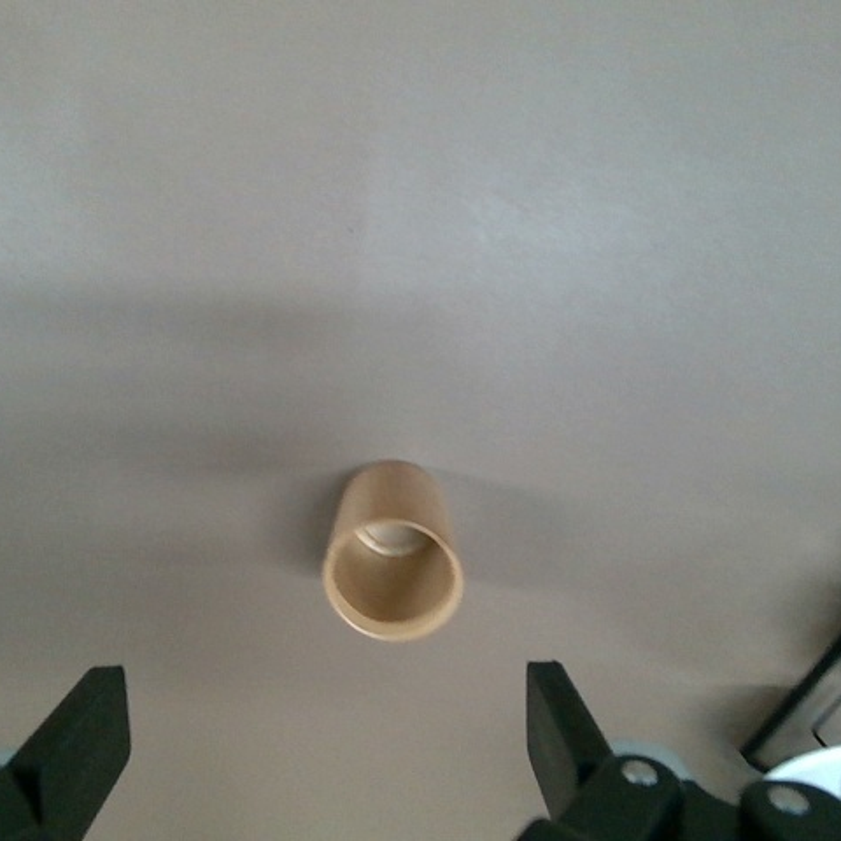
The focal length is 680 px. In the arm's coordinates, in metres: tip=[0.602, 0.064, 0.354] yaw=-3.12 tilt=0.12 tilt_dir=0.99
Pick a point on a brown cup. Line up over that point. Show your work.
Brown cup: pixel (391, 568)
Spot straight below the gripper: (385, 403)
Error right in the picture ≈ 0.005 m
Error up in the picture ≈ -0.115 m
Picture right, in the arm's axes = (cos(yaw), sin(yaw)) = (cos(-3.12), sin(-3.12)) = (-1.000, -0.022)
Picture up, in the arm's axes = (-sin(yaw), cos(yaw)) = (0.022, -1.000)
Move = error right × picture right + error up × picture up = 0.005 × (-1.000, -0.022) + (-0.115) × (0.022, -1.000) = (-0.008, 0.115) m
Target = tip + move = (0.602, 0.064) + (-0.008, 0.115) = (0.594, 0.179) m
Distance to move = √((-0.008)² + 0.115²) = 0.115 m
Lined up to begin with (within 0.02 m)? 0.115 ≥ 0.02, so no
